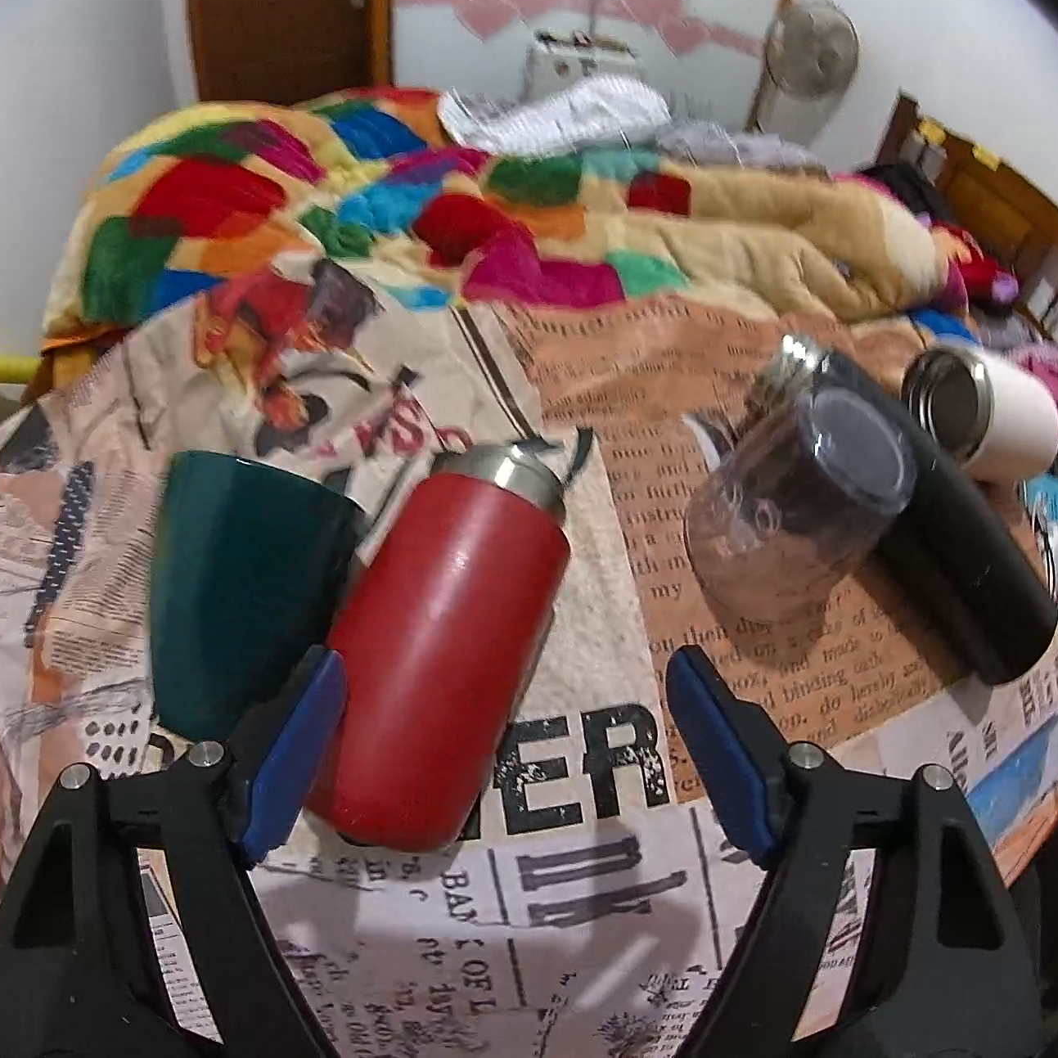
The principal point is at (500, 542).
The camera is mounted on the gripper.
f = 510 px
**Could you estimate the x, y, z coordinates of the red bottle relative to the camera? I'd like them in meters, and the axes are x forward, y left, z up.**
[0.131, 0.018, -0.030]

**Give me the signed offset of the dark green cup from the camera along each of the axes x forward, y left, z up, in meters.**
[0.129, 0.071, -0.006]

